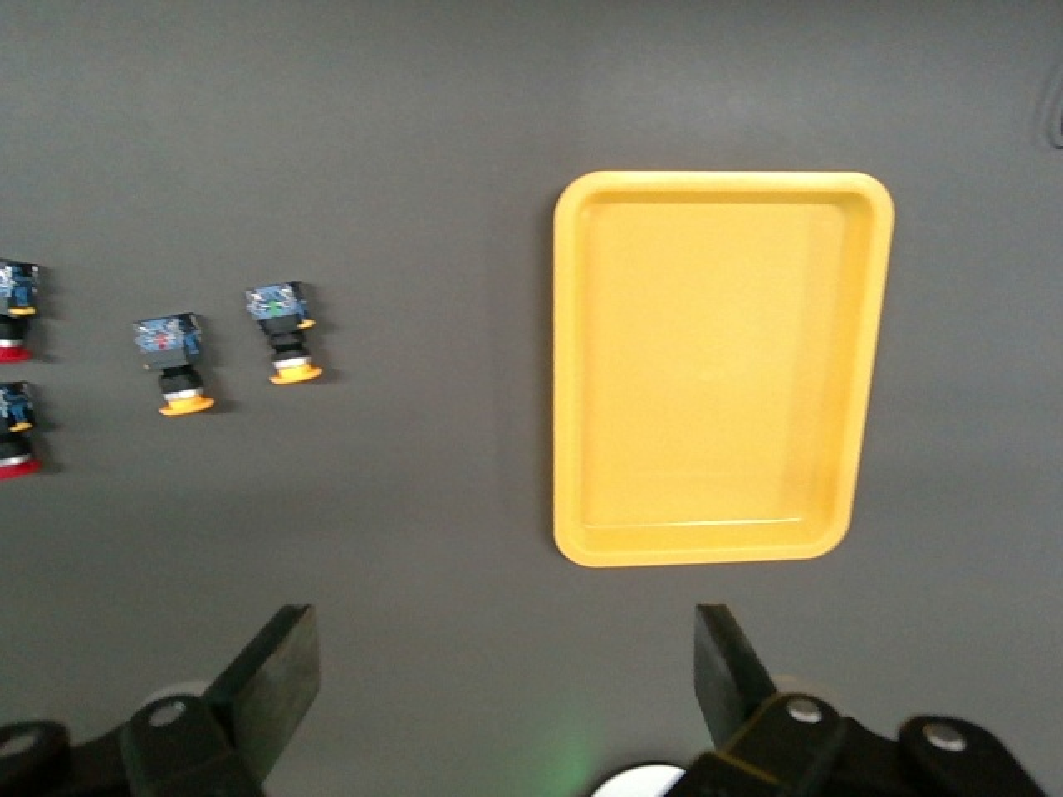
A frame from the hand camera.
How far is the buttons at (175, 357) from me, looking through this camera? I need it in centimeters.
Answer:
50.3 cm
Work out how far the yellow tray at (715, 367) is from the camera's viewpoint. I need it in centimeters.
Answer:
55.1 cm
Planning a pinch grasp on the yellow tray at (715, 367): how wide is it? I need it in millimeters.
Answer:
266 mm
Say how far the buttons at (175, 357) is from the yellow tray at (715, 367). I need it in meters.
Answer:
0.440 m
